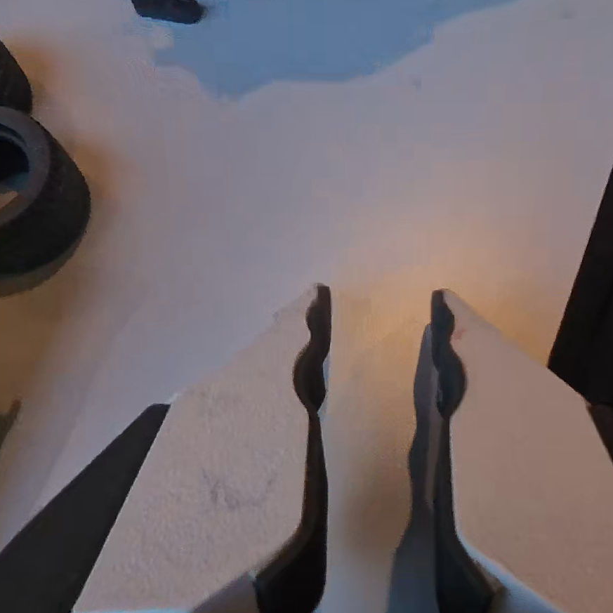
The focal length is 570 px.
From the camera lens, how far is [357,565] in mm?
138

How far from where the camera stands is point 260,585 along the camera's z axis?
0.219 ft

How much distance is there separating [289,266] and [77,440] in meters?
0.075

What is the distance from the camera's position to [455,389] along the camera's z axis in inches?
3.91

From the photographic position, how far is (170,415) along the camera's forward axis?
0.310 feet

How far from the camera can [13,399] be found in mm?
167

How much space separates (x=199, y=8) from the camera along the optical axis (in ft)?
0.688

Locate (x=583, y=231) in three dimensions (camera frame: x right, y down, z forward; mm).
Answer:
(85, -22, 164)

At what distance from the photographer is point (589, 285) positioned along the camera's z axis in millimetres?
244

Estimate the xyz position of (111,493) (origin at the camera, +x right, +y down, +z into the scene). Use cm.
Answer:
(-2.6, 2.6, 8.1)

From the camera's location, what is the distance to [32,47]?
0.702 ft

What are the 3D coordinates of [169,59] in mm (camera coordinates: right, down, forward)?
(-44, -82, 206)

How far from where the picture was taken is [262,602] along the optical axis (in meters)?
0.067
